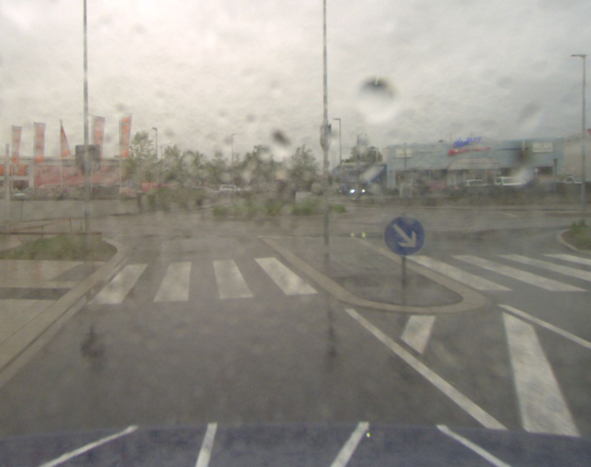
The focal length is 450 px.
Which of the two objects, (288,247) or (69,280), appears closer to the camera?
(69,280)

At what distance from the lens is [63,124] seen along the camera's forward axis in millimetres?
43050

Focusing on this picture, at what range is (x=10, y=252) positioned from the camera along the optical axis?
12022 millimetres

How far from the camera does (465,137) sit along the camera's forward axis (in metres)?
57.5

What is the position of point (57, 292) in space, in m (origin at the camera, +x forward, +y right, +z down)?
(7.46, -4.29, 1.07)

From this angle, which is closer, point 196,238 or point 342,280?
point 342,280

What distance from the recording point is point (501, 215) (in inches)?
987

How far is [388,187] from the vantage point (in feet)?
193

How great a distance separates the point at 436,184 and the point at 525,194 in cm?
1577

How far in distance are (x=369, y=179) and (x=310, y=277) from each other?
189ft

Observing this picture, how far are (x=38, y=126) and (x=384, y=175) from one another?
1650 inches

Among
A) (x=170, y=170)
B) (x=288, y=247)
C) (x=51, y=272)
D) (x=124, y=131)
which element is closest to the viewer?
(x=51, y=272)

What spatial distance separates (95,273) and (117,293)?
217 centimetres

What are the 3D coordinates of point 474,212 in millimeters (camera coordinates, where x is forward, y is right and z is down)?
(27735, 9729, -1315)

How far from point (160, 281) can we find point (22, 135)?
47.4 meters

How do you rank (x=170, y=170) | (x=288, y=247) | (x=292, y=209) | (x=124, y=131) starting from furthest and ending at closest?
(x=170, y=170), (x=124, y=131), (x=292, y=209), (x=288, y=247)

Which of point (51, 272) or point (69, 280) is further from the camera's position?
point (51, 272)

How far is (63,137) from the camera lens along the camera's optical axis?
43.2 m

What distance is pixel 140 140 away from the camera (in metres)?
62.7

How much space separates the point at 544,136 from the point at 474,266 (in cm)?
5275

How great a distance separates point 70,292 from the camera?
7432 mm

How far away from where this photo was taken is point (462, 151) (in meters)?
57.5

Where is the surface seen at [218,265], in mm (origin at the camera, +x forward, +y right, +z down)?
(10572, -1909, 760)
